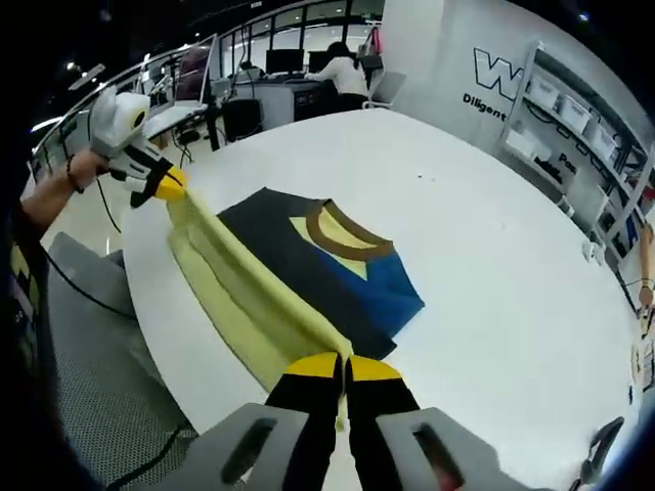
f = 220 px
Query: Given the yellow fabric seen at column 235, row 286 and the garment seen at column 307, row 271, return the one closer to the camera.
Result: The yellow fabric
